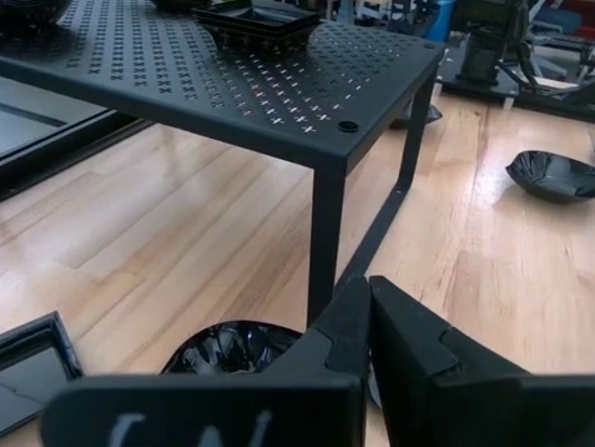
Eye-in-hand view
### Find the distance between pixel [413, 264] and the camera.
31.5 centimeters

### Is pixel [413, 423] set back farther from the camera than pixel [191, 160]? (yes/no)
no

### Figure out whether pixel [393, 61] or pixel [550, 251] is nearer the camera.
pixel [393, 61]

### Compute the depth of pixel [75, 79] in camera coordinates.
22.2 centimeters

### how far away is pixel [267, 66] from the camera in this shot
24.8 centimeters

